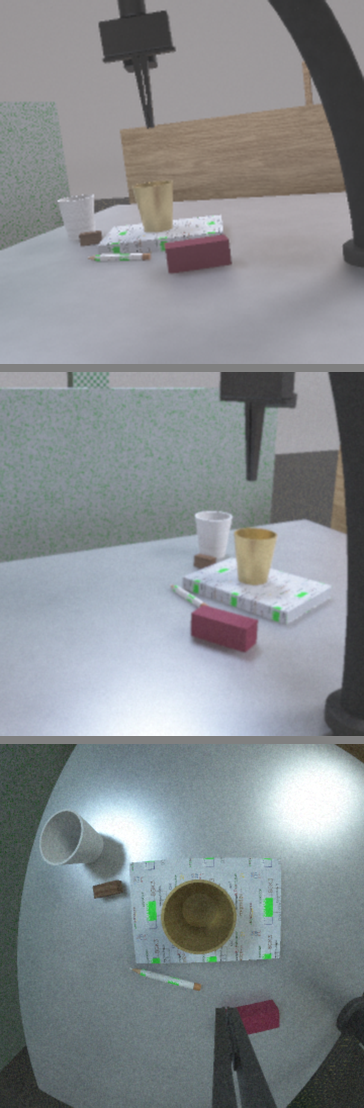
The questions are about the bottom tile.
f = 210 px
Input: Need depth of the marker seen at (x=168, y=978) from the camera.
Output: 32.4 centimeters
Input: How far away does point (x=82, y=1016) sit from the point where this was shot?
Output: 36.7 centimeters
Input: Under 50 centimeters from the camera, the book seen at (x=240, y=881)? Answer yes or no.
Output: Yes
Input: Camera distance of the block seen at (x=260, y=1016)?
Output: 29.4 centimeters
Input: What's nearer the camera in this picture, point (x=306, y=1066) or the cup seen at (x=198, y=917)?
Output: The cup seen at (x=198, y=917)
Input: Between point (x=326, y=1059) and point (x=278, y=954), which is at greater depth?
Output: Point (x=326, y=1059)
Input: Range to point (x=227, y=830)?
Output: 28.9 centimeters
